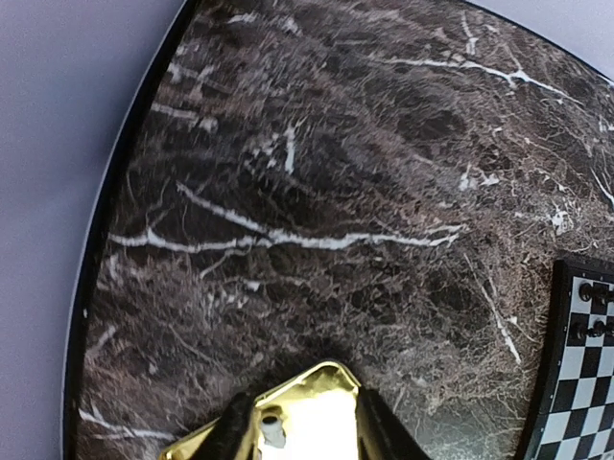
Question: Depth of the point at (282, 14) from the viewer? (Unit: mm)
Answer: 277

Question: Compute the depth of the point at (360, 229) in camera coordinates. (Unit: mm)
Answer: 246

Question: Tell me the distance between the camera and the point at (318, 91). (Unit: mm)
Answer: 263

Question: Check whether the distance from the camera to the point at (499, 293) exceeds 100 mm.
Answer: yes

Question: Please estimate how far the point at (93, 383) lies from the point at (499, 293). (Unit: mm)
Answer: 351

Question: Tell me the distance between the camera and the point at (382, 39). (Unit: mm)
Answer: 275

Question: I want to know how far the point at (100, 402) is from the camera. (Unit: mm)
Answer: 217

